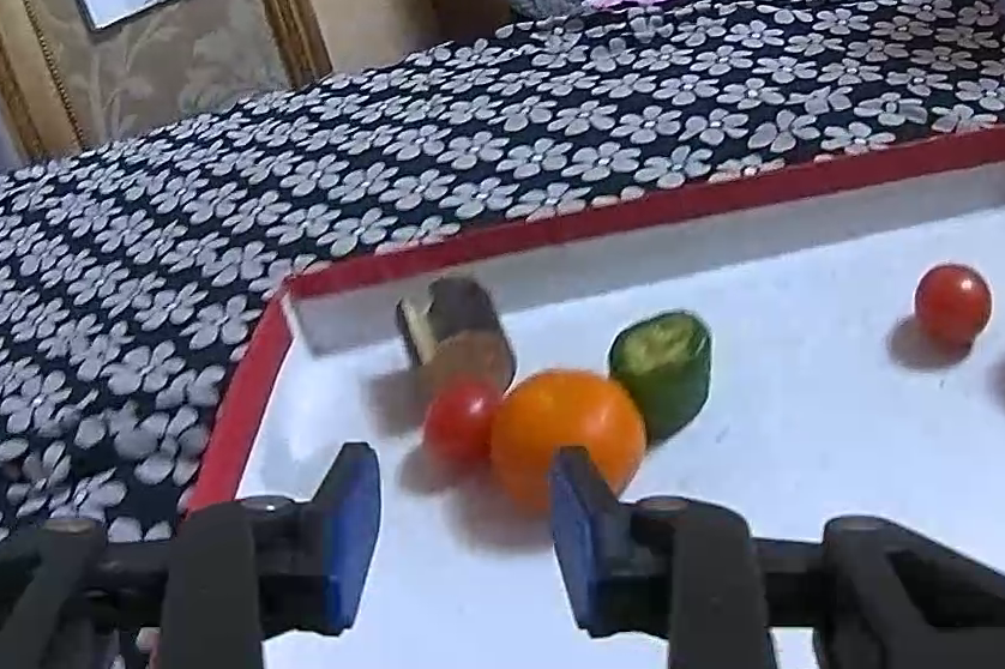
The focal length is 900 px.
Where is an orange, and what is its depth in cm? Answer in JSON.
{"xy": [558, 410], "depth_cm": 24.4}
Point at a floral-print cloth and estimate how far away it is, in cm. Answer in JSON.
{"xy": [25, 344], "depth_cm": 42.6}
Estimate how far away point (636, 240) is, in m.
0.32
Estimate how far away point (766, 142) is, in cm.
41.4
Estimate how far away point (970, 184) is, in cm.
31.0
